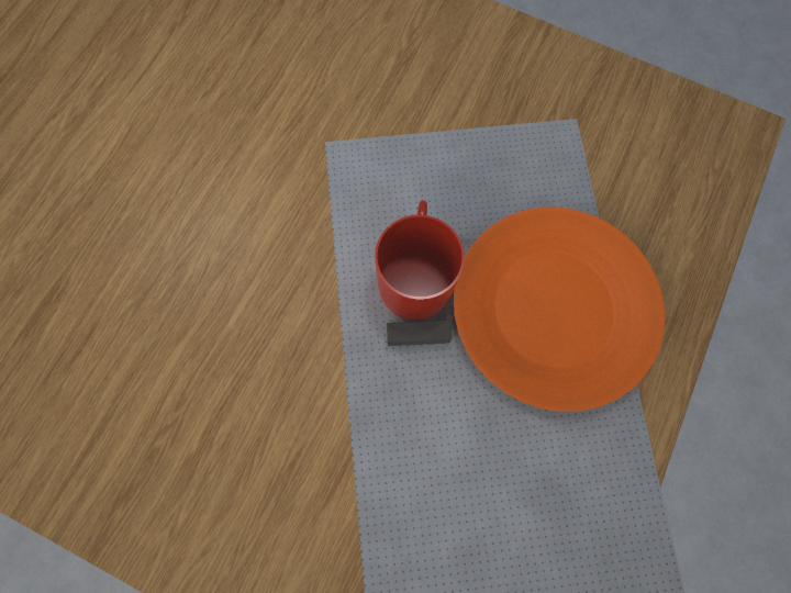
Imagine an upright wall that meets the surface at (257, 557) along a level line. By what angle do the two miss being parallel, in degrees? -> 90 degrees
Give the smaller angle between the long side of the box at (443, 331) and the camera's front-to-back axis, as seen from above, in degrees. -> 84 degrees
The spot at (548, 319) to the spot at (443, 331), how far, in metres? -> 0.13 meters
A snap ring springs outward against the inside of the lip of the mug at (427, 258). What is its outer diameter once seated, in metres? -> 0.09 meters
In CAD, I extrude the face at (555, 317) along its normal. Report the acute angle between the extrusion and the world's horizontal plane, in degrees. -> 90 degrees
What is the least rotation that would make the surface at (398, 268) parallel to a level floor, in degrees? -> 0 degrees
